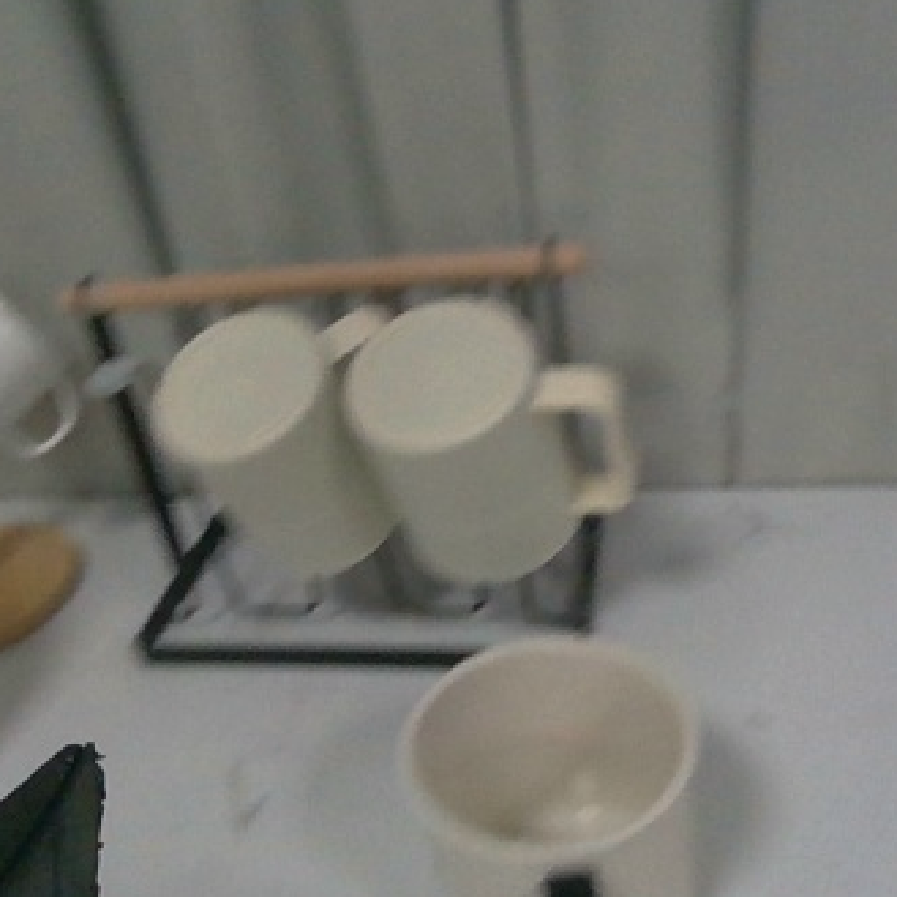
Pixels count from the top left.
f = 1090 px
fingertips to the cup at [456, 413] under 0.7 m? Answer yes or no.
yes
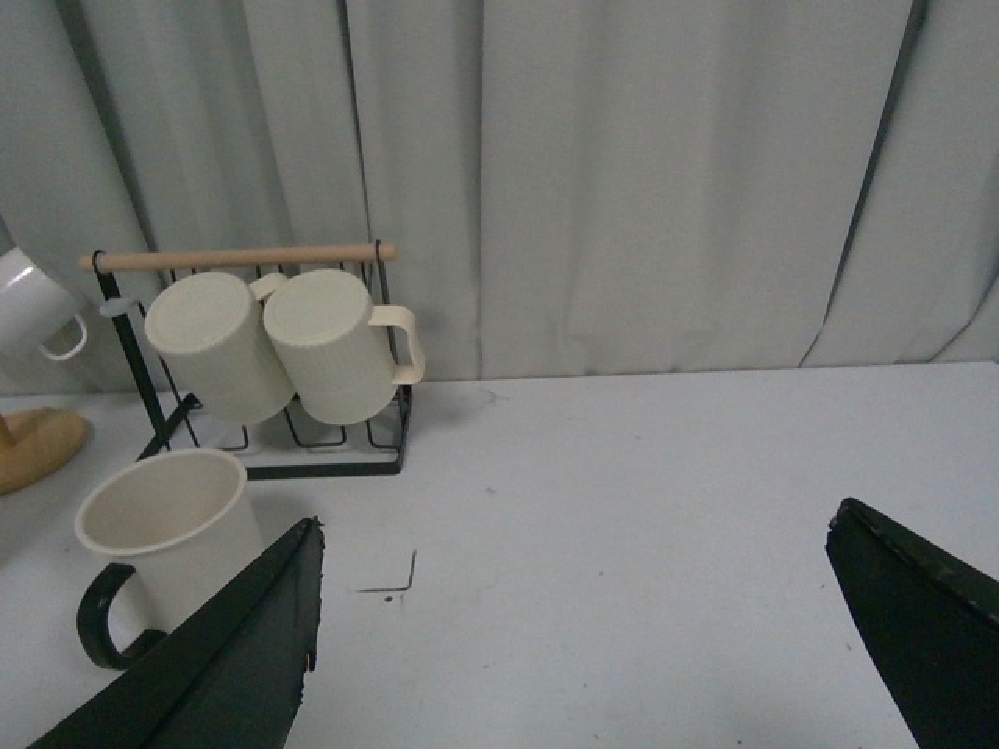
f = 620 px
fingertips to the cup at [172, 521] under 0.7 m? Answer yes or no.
yes
